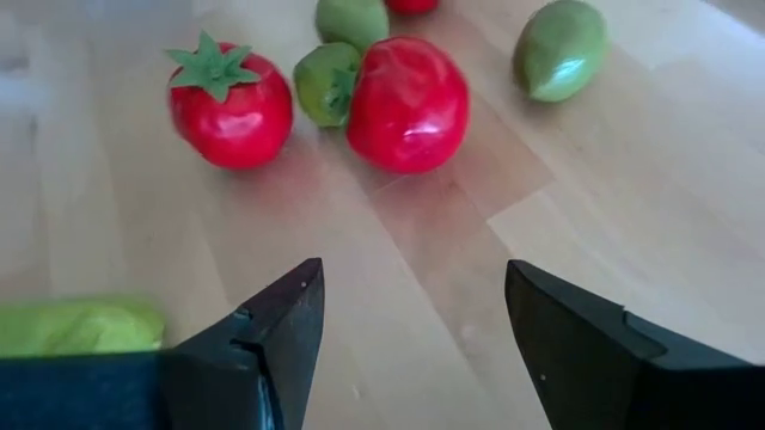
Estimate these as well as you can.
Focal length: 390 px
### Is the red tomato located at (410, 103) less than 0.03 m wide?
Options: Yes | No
No

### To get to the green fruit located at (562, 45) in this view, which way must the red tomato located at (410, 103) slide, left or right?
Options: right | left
right

